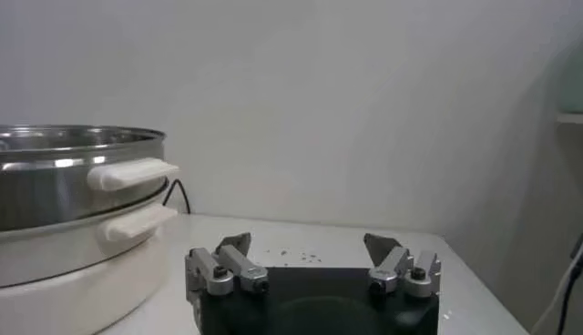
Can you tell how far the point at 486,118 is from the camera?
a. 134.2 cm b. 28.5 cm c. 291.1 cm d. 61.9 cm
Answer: d. 61.9 cm
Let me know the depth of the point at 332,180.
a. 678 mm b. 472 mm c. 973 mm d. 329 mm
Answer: a. 678 mm
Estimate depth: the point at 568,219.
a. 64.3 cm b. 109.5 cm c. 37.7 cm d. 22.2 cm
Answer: a. 64.3 cm
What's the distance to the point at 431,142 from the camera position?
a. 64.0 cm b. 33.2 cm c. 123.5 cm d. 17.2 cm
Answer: a. 64.0 cm
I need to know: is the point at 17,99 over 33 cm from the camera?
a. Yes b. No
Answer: a. Yes
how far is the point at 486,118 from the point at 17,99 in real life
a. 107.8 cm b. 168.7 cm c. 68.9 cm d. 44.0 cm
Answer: a. 107.8 cm
